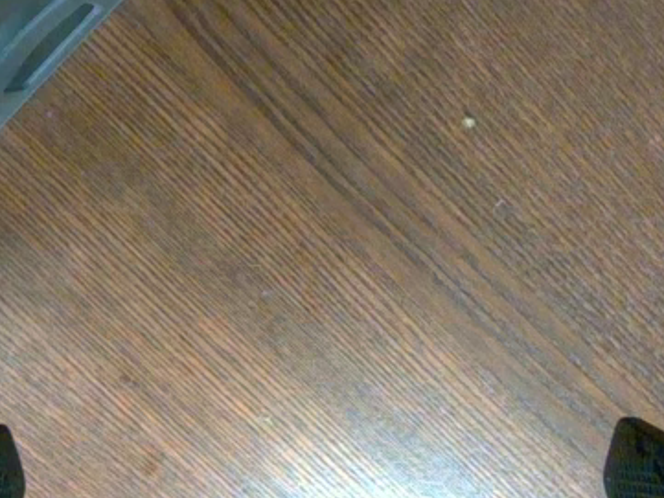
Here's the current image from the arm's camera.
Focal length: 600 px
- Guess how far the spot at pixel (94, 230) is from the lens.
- 191 mm
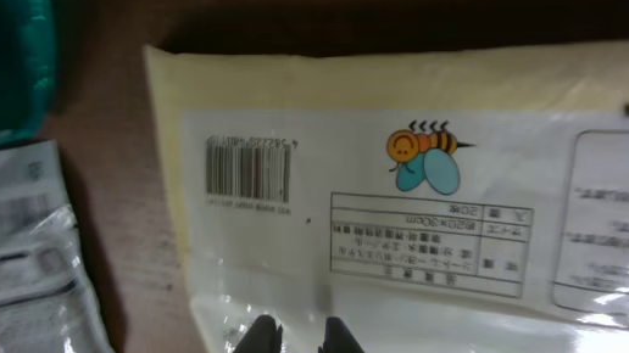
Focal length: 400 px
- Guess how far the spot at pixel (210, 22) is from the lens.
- 121 mm
